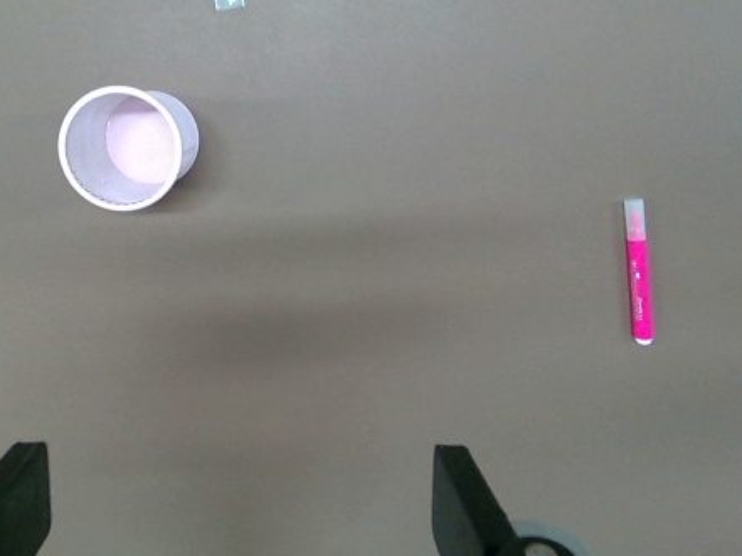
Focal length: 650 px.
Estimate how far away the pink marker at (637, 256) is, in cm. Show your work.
True size ~ 13.5 cm
Edges: (633, 199), (645, 345)
Apparent size = sqrt((645 - 633)**2 + (345 - 199)**2) = 146 px
Depth = focal length * true size / apparent size = 650 * 13.5 / 146 = 60.1 cm
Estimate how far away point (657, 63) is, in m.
0.538
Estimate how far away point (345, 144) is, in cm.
56.2
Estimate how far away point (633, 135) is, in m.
0.552
